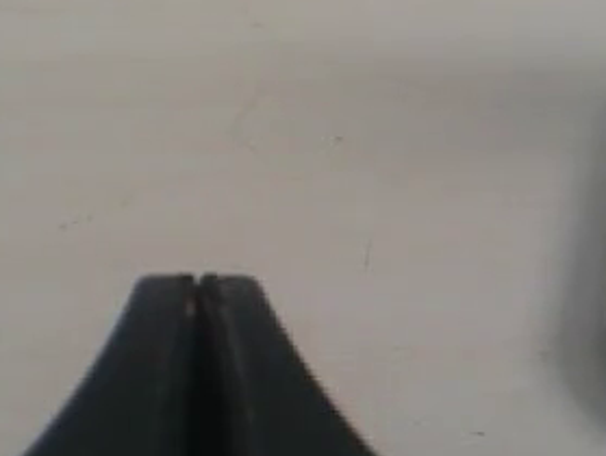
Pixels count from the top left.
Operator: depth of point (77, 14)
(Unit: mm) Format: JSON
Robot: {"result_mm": 452}
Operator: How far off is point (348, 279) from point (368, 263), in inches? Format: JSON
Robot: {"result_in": 0.4}
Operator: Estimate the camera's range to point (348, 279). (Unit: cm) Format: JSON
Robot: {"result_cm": 34.9}
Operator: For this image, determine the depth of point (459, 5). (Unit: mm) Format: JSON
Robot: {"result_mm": 472}
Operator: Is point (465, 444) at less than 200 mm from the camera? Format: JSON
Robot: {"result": false}
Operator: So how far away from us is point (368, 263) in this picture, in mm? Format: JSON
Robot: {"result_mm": 354}
